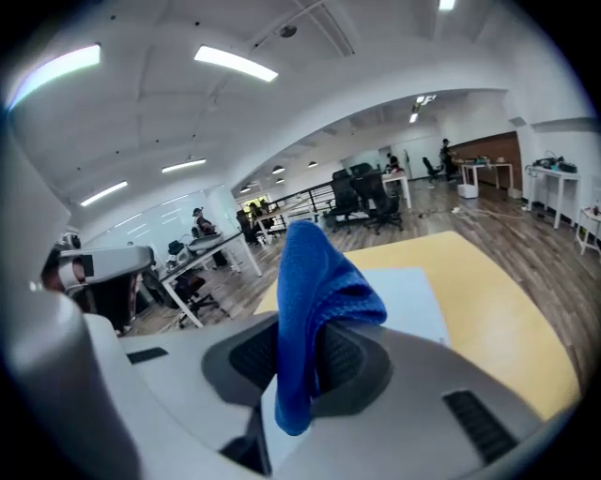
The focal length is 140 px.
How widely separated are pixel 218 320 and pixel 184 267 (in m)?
0.75

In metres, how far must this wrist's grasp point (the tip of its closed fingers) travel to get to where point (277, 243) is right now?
3.44

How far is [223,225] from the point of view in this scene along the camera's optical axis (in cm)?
471.6

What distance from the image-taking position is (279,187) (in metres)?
5.74

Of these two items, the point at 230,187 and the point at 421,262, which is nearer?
the point at 421,262

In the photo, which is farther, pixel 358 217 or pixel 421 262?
pixel 358 217

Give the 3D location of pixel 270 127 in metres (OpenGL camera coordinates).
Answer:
(-0.820, 2.903, -3.005)

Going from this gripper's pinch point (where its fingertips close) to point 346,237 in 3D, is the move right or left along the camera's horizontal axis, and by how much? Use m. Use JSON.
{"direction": "right", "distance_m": 0.753}

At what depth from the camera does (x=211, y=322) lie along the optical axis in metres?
1.44

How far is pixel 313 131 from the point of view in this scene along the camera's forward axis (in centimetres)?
260.2

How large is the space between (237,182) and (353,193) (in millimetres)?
4092

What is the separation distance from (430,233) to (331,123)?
105.97 inches

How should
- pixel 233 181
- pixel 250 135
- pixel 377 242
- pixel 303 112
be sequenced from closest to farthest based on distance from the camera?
pixel 377 242 → pixel 303 112 → pixel 250 135 → pixel 233 181

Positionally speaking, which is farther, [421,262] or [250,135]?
[250,135]

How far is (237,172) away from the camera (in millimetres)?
4394

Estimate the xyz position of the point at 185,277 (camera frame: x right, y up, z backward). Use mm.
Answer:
(-1476, -449, -1453)

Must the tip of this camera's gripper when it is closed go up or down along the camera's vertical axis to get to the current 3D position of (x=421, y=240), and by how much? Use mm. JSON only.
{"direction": "up", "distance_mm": 56}

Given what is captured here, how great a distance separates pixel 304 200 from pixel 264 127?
2290 mm

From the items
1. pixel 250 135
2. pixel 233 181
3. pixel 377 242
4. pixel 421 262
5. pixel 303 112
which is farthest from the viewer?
pixel 233 181

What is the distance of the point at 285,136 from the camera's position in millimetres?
2947

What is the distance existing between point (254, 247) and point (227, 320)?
105.37 inches

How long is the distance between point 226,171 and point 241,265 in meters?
3.91

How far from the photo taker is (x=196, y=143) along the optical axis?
3.10 meters

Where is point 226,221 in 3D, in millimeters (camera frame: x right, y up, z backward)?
(-2805, 725, -4824)

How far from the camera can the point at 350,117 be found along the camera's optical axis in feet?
7.22

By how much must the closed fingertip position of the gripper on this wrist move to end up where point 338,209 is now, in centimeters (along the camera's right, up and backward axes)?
(68.8, 66.6, -253.4)

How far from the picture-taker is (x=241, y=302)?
1.70m
